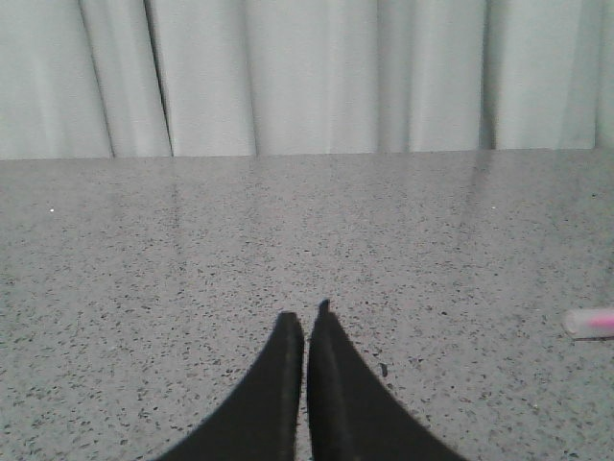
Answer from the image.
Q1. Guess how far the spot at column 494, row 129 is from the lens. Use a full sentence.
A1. The camera is separated from the spot at column 494, row 129 by 24.8 inches.

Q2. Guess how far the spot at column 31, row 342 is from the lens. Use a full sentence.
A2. The camera is separated from the spot at column 31, row 342 by 10.4 inches.

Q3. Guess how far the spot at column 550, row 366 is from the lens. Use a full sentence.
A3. The camera is separated from the spot at column 550, row 366 by 9.4 inches.

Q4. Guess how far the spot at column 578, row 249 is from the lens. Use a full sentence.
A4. The camera is separated from the spot at column 578, row 249 by 14.0 inches.

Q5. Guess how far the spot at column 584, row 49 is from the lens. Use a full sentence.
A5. The camera is separated from the spot at column 584, row 49 by 22.5 inches.

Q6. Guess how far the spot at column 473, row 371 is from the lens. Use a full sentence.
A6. The camera is separated from the spot at column 473, row 371 by 9.3 inches.

